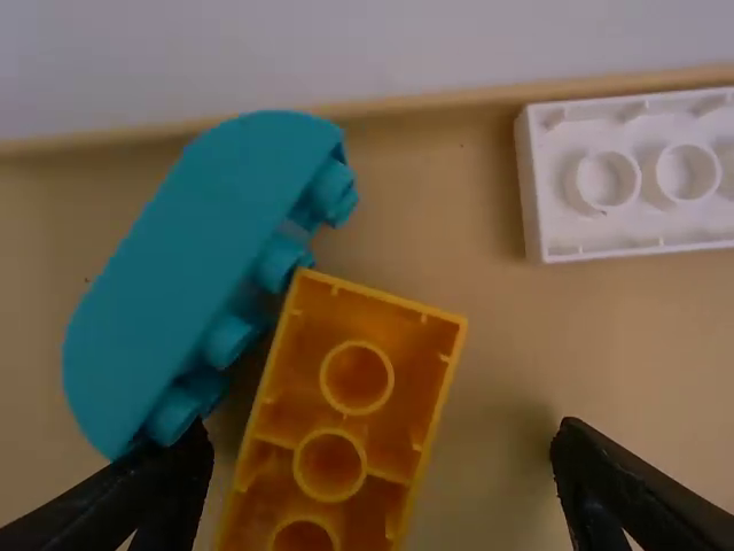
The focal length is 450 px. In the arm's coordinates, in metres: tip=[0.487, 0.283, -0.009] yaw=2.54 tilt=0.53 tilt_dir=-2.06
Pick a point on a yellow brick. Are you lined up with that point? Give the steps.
Yellow brick: pixel (390, 333)
Where the gripper would land: (379, 442)
Gap right in the picture ≈ 0.004 m
Gap up in the picture ≈ 0.023 m
Picture right, in the arm's axes = (cos(yaw), sin(yaw)) = (cos(2.54), sin(2.54)) = (-0.824, 0.566)
Picture up, in the arm's axes = (-sin(yaw), cos(yaw)) = (-0.566, -0.824)
Move = gap right × picture right + gap up × picture up = 0.004 × (-0.824, 0.566) + 0.023 × (-0.566, -0.824) = (-0.016, -0.017) m
Goal = tip + move = (0.487, 0.283) + (-0.016, -0.017) = (0.471, 0.266) m
Distance to move = √((-0.016)² + (-0.017)²) = 0.023 m
Lined up (within 0.02 m)? 0.023 ≥ 0.02, so no
